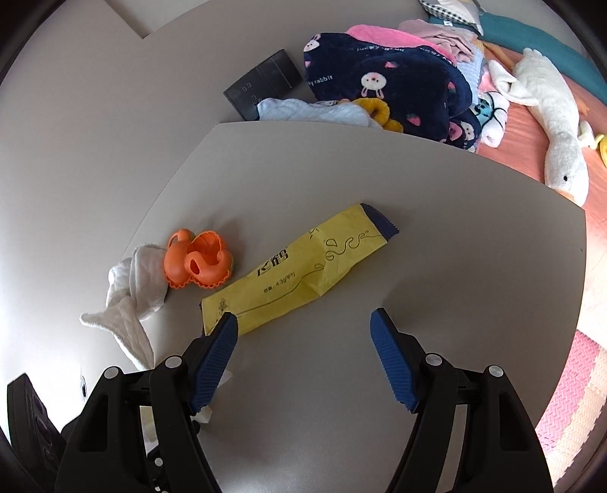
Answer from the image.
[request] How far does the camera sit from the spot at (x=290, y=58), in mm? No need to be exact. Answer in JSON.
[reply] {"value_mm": 353}
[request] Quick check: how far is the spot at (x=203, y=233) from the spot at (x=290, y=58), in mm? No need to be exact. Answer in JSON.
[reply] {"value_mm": 427}
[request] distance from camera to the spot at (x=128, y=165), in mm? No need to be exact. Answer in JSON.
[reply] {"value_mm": 258}
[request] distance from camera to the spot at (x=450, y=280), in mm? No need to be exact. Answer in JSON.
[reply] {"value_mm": 113}
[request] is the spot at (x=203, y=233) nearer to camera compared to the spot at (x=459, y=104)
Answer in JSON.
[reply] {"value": true}
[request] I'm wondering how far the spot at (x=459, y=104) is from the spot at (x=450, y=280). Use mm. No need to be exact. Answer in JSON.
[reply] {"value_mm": 309}
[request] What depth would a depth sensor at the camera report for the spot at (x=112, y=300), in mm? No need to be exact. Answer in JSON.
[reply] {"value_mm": 156}
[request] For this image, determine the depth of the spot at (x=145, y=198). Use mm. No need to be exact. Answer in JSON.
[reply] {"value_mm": 302}
